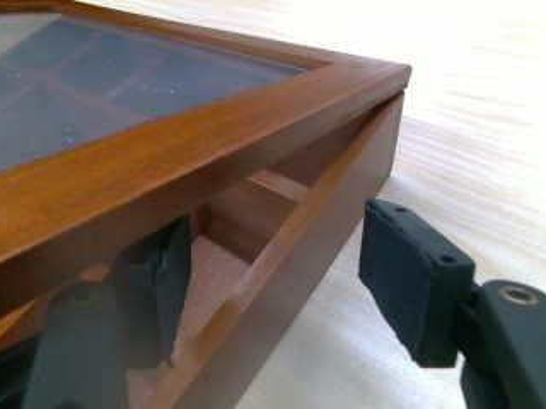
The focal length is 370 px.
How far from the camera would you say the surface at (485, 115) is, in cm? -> 21.6 cm.
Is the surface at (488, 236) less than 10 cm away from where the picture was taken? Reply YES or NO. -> NO.
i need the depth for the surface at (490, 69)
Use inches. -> 9.4 in.
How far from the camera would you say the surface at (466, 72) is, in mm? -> 240 mm.
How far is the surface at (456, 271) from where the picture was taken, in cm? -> 7.3 cm.
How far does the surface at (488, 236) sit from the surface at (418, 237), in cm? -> 11.1 cm.
